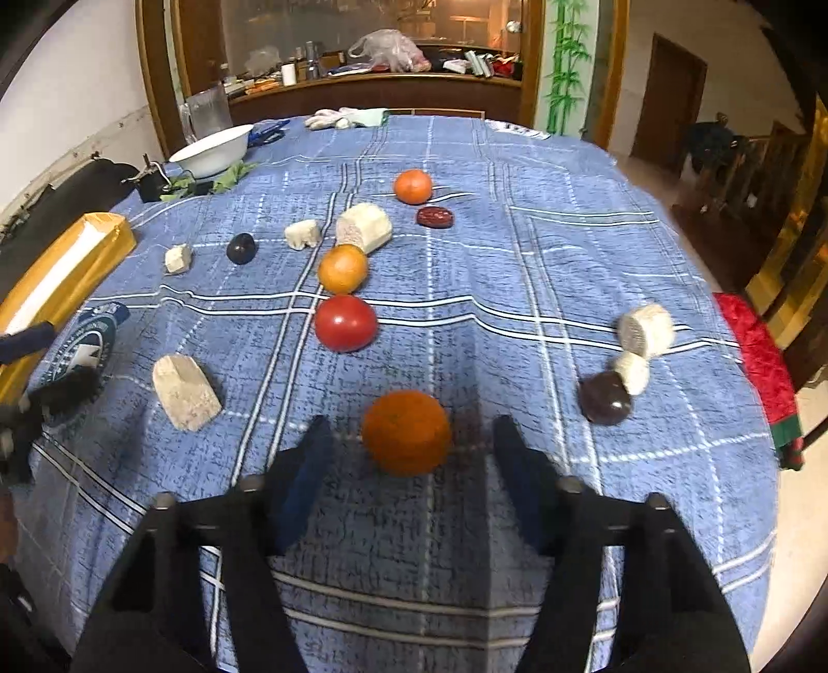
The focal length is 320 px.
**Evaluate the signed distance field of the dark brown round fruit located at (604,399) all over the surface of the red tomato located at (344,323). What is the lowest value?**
10.8cm.

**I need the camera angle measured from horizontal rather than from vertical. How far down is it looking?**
51°.

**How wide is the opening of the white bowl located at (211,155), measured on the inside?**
13.1cm.

